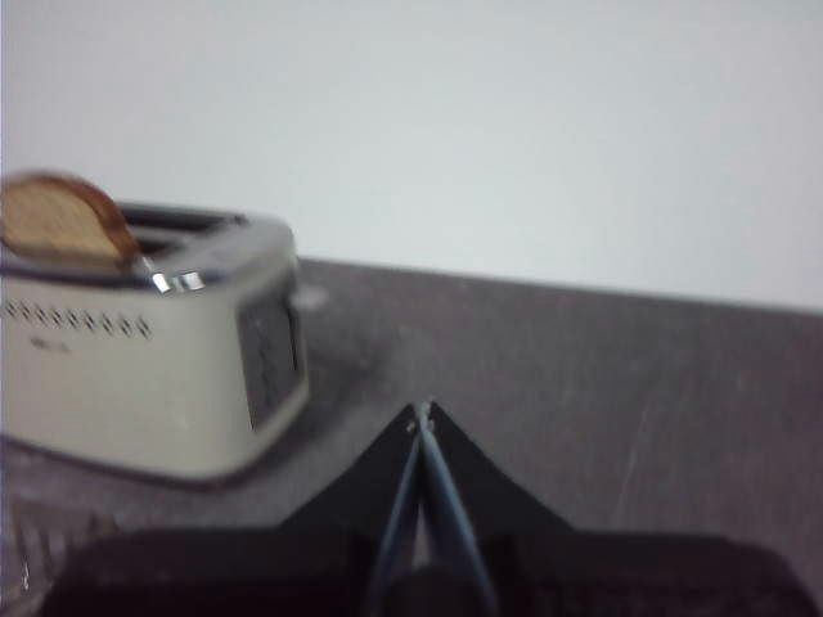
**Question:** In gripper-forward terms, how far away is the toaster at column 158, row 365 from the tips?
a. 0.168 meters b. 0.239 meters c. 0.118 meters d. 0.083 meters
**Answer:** b

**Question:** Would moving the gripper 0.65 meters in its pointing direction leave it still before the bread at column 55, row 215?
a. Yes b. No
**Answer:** b

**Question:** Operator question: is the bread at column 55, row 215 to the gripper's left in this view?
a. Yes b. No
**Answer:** a

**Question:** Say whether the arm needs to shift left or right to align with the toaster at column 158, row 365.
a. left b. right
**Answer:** a

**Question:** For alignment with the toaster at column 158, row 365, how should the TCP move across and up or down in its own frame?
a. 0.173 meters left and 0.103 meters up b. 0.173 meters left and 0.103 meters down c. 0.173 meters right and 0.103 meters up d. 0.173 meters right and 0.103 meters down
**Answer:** b

